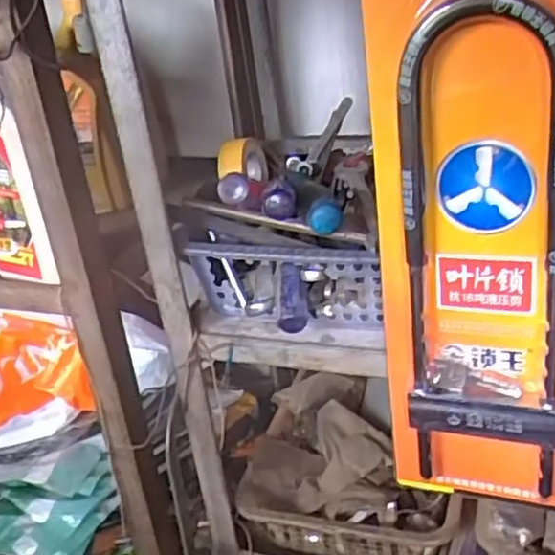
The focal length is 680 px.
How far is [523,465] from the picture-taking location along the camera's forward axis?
50.8 cm

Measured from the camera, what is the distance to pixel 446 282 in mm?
470

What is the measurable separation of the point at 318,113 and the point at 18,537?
24.72 inches

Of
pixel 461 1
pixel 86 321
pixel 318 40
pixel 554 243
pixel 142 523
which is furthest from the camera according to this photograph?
pixel 318 40

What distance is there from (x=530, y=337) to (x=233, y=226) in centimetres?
24.2

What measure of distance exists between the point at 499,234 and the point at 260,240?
18.7 cm

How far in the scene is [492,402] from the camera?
1.615ft

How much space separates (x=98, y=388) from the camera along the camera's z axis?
0.626 metres

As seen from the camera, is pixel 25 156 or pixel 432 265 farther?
pixel 25 156

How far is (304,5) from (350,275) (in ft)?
1.311

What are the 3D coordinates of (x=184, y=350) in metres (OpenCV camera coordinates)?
(-0.079, 0.062, 0.587)

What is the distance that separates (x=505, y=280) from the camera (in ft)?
1.485

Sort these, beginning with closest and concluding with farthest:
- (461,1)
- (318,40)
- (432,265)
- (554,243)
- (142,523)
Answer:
(461,1), (554,243), (432,265), (142,523), (318,40)

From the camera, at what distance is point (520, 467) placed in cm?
51.0

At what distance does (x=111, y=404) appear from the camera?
2.079 ft

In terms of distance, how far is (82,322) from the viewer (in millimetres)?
597

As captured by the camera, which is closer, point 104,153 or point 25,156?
point 25,156

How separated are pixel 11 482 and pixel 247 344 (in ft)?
1.164

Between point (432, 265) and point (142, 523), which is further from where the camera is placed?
point (142, 523)

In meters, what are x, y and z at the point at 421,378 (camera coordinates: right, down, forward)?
(0.106, 0.074, 0.501)

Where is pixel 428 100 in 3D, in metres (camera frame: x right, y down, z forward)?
(0.092, -0.108, 0.411)

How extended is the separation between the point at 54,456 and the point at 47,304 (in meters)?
0.226

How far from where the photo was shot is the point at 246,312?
573 mm
